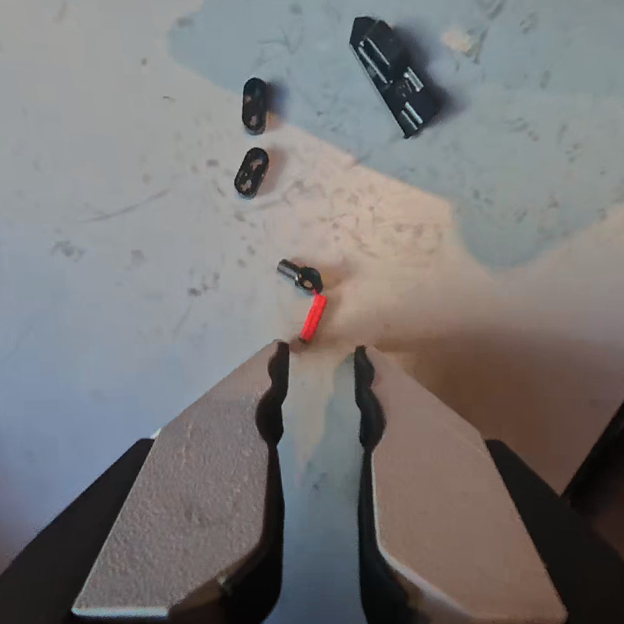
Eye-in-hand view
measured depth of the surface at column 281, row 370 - 12.1 cm
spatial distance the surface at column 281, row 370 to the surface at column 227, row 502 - 4.8 cm
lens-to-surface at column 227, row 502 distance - 7.7 cm
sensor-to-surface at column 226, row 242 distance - 15.9 cm
